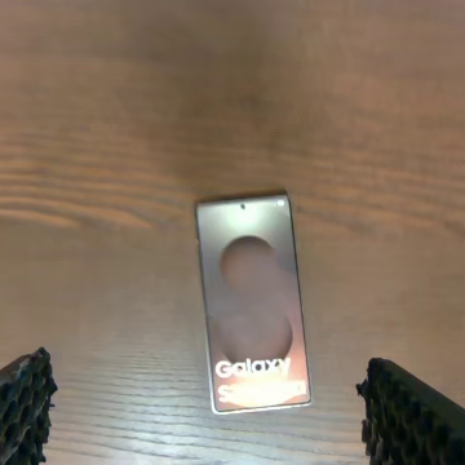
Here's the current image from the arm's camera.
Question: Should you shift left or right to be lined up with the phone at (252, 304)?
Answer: Right.

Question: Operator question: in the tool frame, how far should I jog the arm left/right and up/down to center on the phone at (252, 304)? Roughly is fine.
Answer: Right 0.03 meters; down 0.12 meters.

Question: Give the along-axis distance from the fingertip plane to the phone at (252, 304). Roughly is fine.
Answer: Roughly 0.20 meters.

